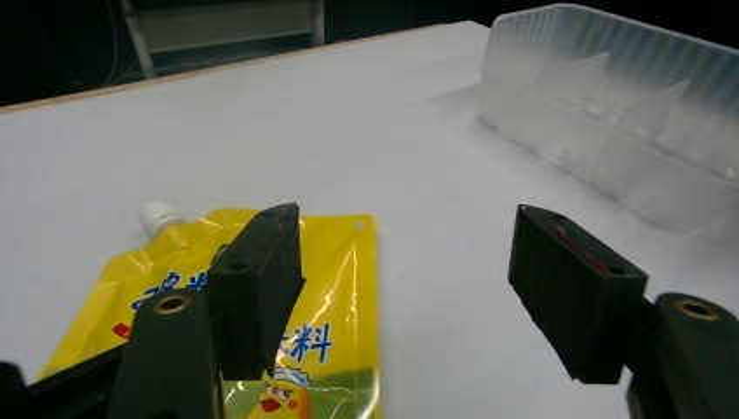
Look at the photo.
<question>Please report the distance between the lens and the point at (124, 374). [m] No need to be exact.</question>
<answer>about 0.05 metres</answer>
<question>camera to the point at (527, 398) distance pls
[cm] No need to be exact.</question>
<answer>about 19 centimetres</answer>
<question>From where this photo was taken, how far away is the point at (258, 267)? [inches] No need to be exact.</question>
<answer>about 3 inches</answer>
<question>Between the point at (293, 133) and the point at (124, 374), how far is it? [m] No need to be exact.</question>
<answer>about 0.31 metres</answer>
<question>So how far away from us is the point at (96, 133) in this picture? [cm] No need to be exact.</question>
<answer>about 33 centimetres</answer>
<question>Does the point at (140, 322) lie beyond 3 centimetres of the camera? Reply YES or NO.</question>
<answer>YES</answer>
